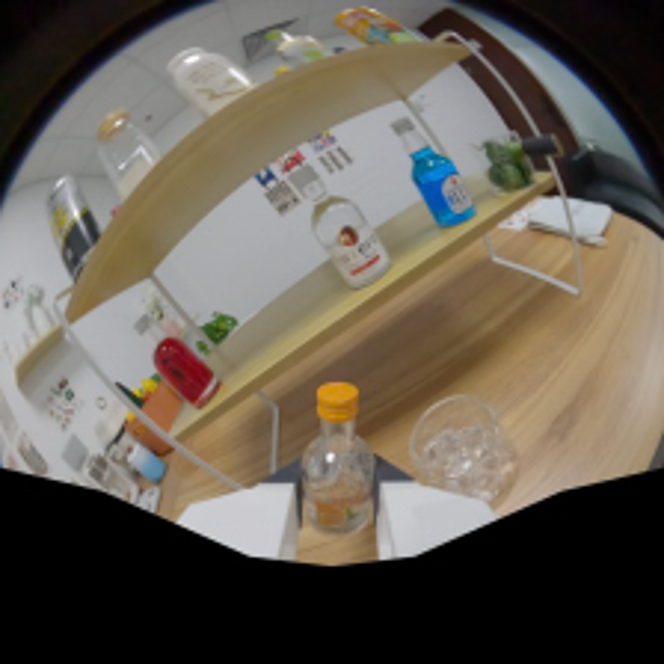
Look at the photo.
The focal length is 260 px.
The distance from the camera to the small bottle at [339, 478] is 0.095 m.
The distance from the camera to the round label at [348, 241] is 0.171 m.
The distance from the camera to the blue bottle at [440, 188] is 0.163 m.
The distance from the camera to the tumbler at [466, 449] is 0.155 m.
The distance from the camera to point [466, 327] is 0.319 m.
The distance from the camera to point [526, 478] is 0.136 m.
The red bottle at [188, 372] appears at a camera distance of 0.201 m.
